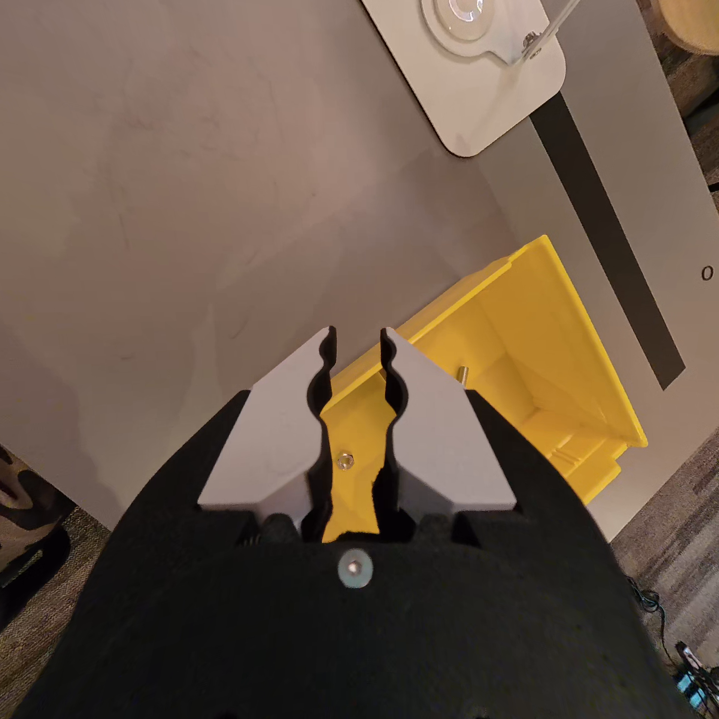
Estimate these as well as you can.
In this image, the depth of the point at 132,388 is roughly 0.261m.
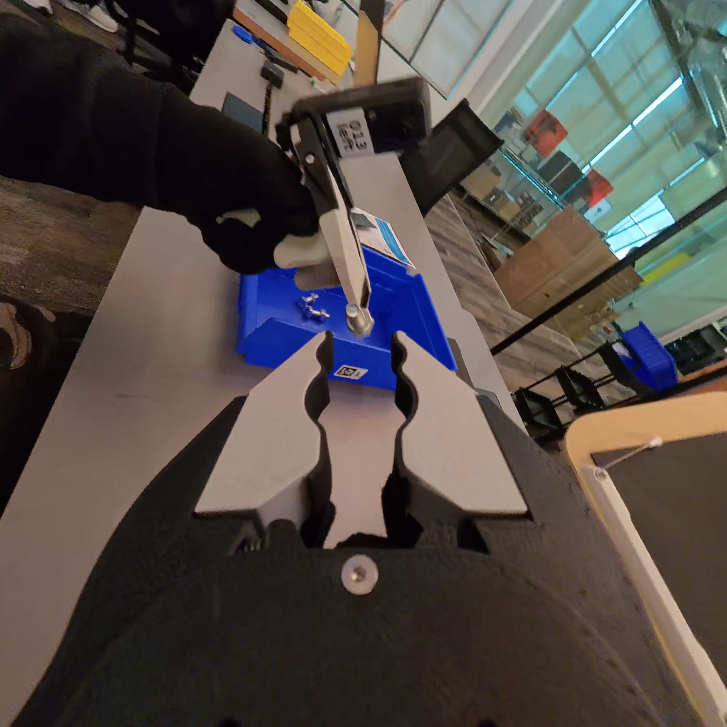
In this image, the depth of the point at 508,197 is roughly 4.960m.
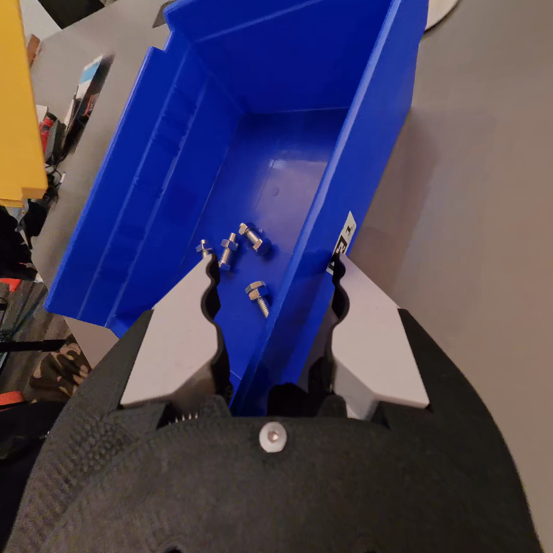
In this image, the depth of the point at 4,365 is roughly 2.490m.
